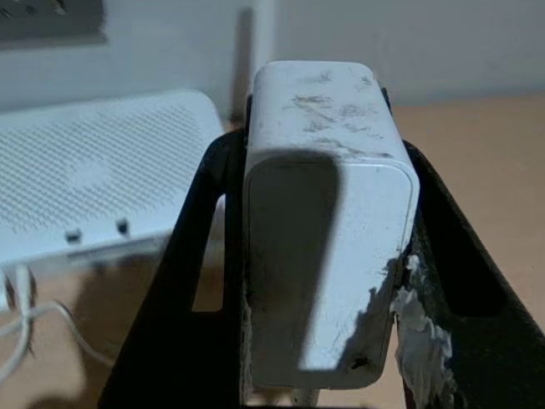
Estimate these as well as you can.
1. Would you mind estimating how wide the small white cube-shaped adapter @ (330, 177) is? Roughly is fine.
0.03 m
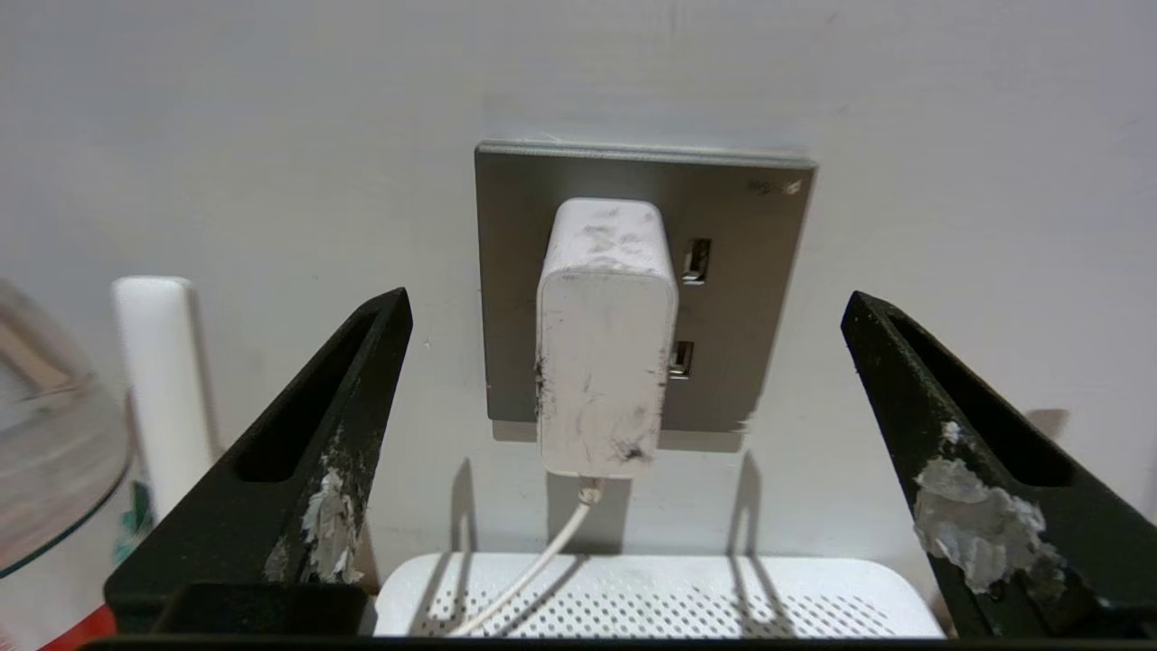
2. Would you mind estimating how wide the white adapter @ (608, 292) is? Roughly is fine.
0.03 m
